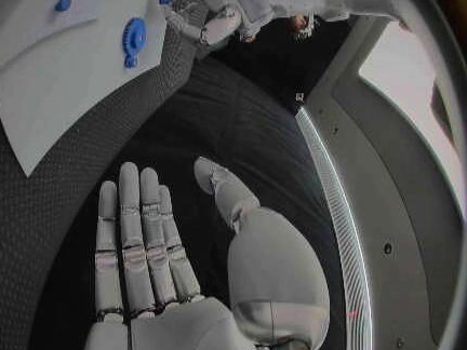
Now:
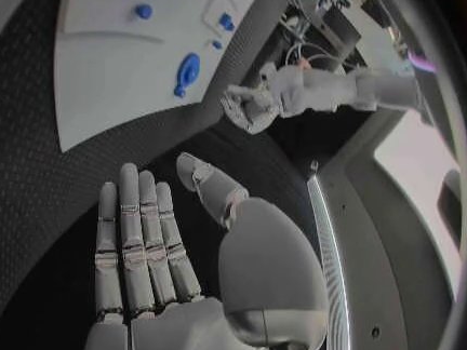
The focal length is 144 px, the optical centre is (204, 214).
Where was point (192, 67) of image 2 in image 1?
[137, 32]
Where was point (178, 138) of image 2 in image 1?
[147, 111]
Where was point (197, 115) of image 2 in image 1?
[159, 80]
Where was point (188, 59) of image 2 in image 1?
[130, 26]
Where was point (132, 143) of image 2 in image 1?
[96, 134]
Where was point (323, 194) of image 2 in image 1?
[314, 123]
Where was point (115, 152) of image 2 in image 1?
[81, 151]
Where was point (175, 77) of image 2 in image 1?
[121, 49]
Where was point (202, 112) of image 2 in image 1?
[165, 75]
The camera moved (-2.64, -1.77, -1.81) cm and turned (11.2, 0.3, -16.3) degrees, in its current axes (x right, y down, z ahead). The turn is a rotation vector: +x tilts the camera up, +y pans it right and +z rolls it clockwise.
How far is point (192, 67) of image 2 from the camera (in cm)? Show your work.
In image 1: (137, 32)
Lens distortion: too large to triangulate
Estimated depth ~ 22.8 cm
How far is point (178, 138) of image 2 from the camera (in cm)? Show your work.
In image 1: (147, 111)
Lens distortion: too large to triangulate
Estimated depth ~ 46.3 cm
